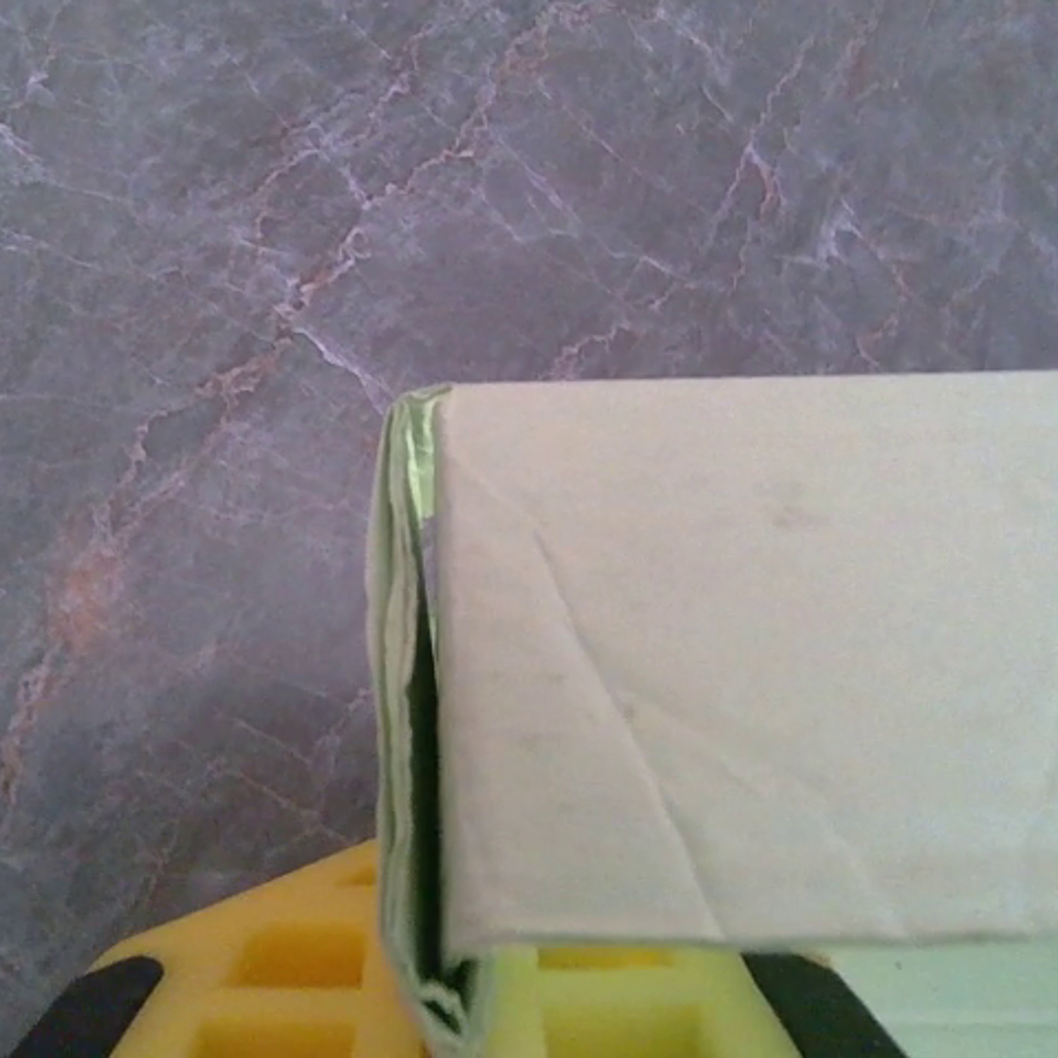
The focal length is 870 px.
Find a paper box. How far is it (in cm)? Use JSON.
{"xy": [757, 662], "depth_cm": 5.1}
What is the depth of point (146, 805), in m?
0.13
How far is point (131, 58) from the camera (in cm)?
16.3
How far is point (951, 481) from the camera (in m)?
0.06
